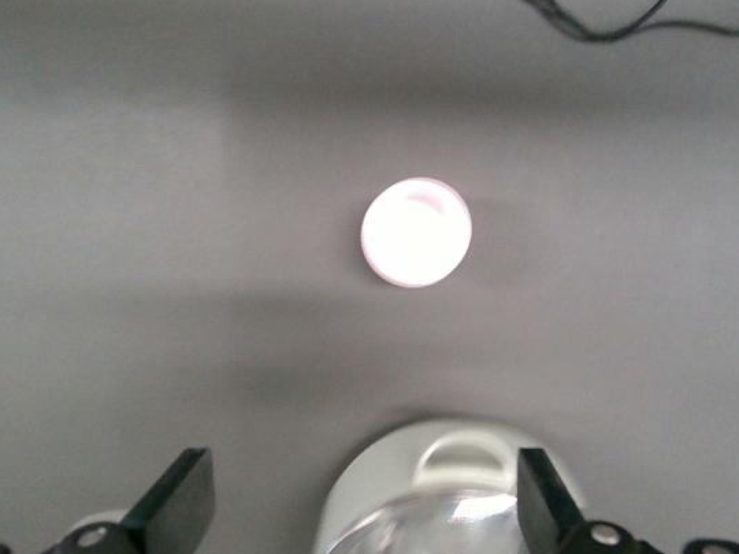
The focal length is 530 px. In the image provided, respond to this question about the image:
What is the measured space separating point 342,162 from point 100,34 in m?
0.239

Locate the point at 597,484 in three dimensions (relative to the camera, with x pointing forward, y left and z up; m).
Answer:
(0.494, -0.218, -0.199)

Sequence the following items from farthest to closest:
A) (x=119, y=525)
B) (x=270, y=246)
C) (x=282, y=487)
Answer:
(x=282, y=487)
(x=270, y=246)
(x=119, y=525)

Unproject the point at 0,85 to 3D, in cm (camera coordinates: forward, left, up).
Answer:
(48.4, 33.0, 17.1)

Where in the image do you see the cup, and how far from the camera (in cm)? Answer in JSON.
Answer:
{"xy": [418, 230], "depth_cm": 45.4}

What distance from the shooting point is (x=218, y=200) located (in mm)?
484

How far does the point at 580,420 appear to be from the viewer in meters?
0.486

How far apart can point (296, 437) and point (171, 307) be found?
17.1 centimetres

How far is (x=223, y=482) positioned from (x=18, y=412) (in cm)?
21.6

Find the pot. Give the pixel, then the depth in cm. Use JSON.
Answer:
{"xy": [456, 532], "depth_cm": 48.7}

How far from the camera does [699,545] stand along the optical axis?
0.098 meters

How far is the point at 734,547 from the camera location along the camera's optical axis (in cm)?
9.3

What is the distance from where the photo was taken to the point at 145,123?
1.569 ft

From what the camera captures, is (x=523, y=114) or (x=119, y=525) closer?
(x=119, y=525)

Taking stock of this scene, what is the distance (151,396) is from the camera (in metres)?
0.519

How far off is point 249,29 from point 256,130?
0.278ft

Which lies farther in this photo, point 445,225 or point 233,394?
point 233,394

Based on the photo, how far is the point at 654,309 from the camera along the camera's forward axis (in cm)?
46.4

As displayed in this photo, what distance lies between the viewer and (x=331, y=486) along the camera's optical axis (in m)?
0.519
